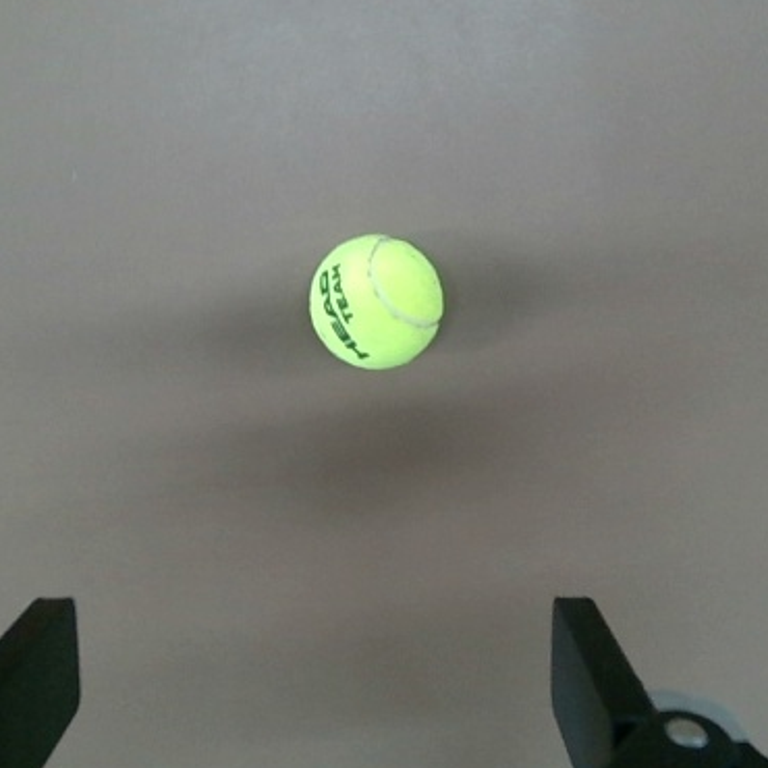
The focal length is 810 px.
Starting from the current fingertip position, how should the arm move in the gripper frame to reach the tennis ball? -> Right 0.014 metres, up 0.048 metres, forward 0.216 metres
